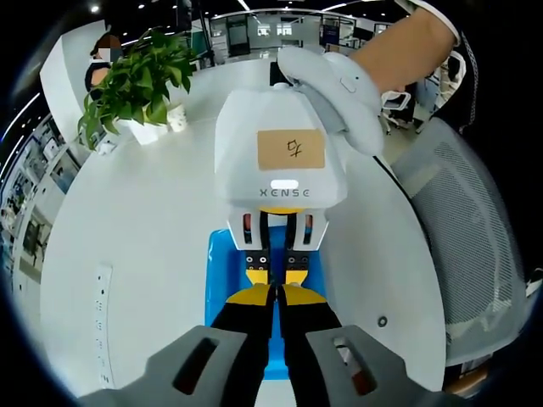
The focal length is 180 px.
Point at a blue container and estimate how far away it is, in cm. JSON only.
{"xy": [226, 279], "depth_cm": 20.8}
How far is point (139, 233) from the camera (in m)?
0.258
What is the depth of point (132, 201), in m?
0.304
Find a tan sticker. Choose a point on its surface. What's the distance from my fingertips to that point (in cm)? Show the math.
Where the fingertips would meet: pixel (280, 288), depth ≈ 11.6 cm
Tan sticker: pixel (283, 148), depth ≈ 6.5 cm
Forward = object depth - fingertip depth = 6.5 - 11.6 = -5.1 cm
Right of the fingertips ≈ 0.0 cm
Down from the fingertips ≈ -7.9 cm
Distance = sqrt(forward^2 + right^2 + down^2) = sqrt((-5.1)^2 + 0.0^2 + (-7.9)^2) = 9.4 cm
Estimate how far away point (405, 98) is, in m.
1.291
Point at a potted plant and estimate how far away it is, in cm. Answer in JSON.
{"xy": [144, 108], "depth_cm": 32.4}
